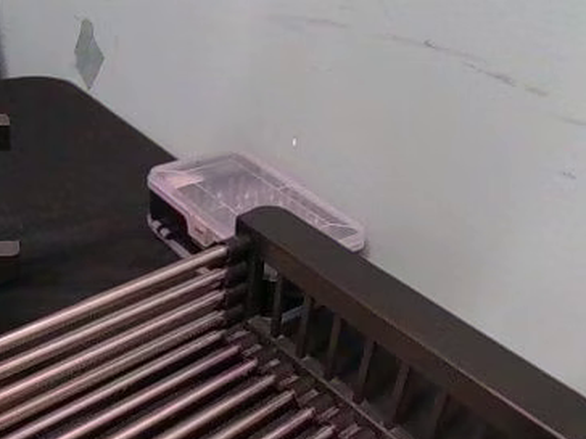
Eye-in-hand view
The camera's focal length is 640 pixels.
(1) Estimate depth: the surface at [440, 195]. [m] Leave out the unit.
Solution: 0.39
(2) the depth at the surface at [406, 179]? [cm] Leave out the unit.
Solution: 41
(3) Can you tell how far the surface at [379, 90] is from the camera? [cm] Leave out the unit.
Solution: 41
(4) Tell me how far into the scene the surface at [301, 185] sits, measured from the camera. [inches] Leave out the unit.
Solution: 20
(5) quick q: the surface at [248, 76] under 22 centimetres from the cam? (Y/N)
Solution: N.
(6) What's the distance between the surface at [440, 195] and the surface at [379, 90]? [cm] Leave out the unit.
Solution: 8
